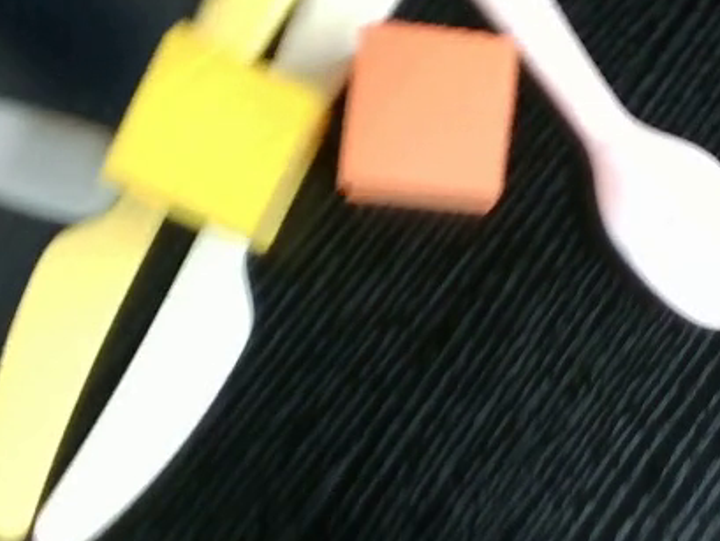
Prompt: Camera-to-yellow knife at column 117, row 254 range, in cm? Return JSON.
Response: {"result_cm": 28.3}

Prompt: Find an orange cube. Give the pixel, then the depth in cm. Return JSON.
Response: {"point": [428, 117], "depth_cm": 24.8}

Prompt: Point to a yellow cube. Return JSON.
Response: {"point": [217, 133]}

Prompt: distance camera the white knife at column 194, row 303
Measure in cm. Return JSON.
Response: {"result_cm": 27.8}

